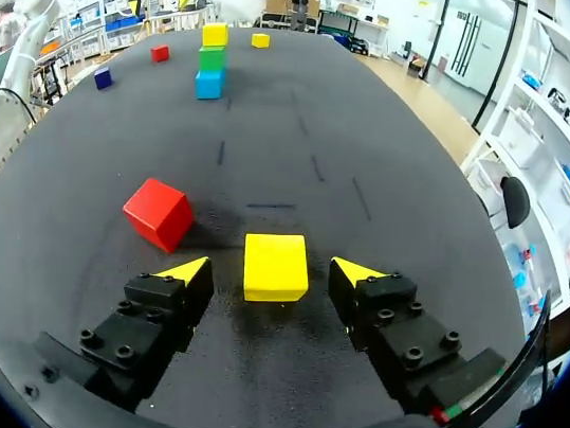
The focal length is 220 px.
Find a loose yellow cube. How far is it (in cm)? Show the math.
Position in the image: (275, 265)
Opposite edges: (244, 267), (307, 269)
Span in pixels = √((307 - 244)² + (269 - 267)²) = 63 px
Actual span ≈ 2.8 cm
Depth = focal length · actual span / span in pixels = 220 · 2.8 / 63 = 9.8 cm
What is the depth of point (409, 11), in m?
3.090
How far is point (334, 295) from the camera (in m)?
0.095
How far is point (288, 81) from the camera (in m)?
0.321
